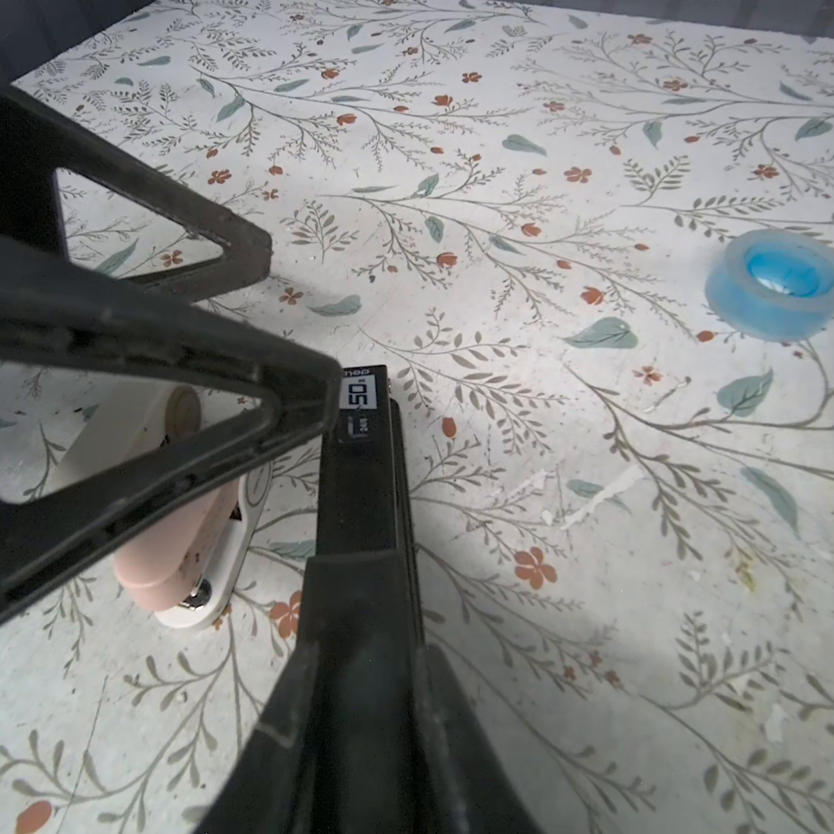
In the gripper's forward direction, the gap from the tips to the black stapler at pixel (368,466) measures 6 cm.
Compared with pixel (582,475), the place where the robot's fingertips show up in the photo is lower.
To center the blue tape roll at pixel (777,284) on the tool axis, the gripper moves 20 cm to the right and 3 cm up.
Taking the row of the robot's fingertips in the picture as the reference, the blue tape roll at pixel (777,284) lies above it.
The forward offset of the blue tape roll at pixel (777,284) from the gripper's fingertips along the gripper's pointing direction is 16 cm.
